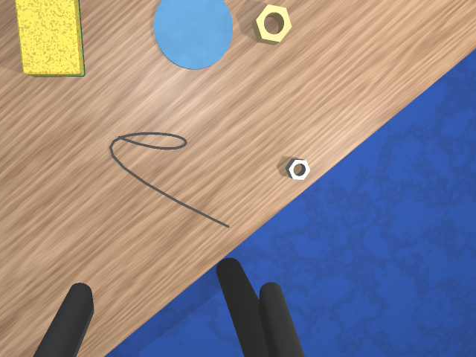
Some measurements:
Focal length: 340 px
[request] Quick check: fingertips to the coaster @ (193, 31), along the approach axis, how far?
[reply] 0.314 m.
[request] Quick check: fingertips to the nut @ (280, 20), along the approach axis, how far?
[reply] 0.319 m.
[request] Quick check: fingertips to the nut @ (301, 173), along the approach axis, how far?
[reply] 0.295 m.
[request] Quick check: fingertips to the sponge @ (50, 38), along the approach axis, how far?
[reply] 0.270 m.
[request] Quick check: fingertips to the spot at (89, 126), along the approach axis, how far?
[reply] 0.286 m.
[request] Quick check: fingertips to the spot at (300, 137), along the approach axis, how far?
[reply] 0.310 m.
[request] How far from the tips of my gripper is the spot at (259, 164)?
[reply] I'd put it at 0.314 m.
